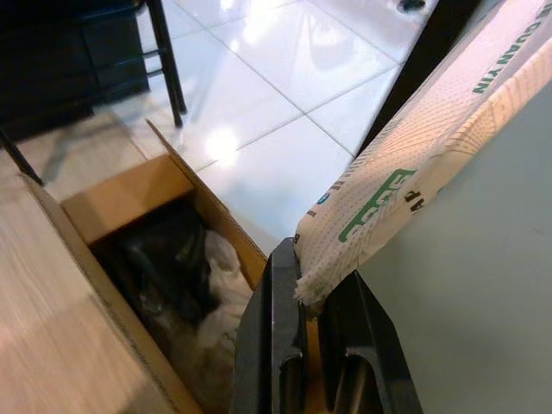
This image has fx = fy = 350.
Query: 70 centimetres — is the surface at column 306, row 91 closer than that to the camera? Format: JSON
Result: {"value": false}
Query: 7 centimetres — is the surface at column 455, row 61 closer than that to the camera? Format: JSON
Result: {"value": false}
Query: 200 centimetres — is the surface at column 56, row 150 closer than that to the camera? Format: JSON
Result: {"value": true}
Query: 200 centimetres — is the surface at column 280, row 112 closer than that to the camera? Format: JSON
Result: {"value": true}
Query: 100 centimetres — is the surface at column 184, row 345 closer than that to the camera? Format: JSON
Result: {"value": true}
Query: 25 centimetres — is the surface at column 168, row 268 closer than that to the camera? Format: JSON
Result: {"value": false}
